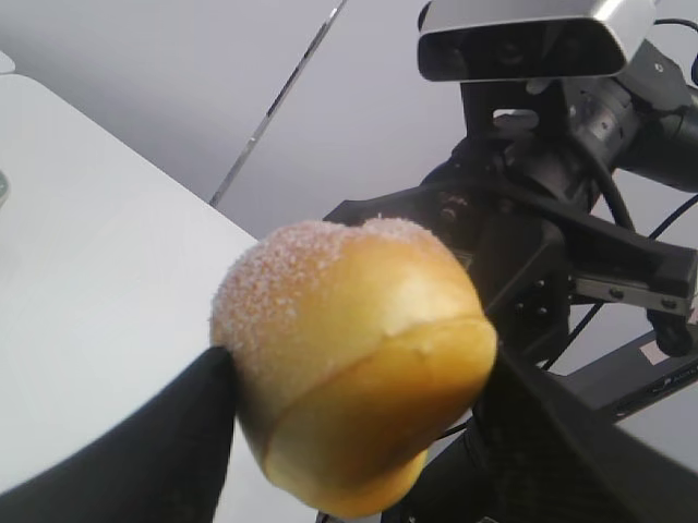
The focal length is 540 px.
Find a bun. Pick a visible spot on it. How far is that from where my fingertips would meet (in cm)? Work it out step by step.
Where the fingertips would meet: pixel (359, 384), depth ≈ 12.0 cm
Bun: pixel (349, 349), depth ≈ 8.9 cm
Ahead = object depth − fingertip depth = 8.9 − 12.0 = -3.1 cm
Right of the fingertips ≈ -0.2 cm
Down from the fingertips ≈ -1.4 cm
Straight-line distance = √(ahead² + right² + down²) = √((-3.1)² + (-0.2)² + (-1.4)²) = 3.4 cm
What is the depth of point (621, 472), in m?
0.071
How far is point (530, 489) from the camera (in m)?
0.093
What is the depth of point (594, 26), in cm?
14.0
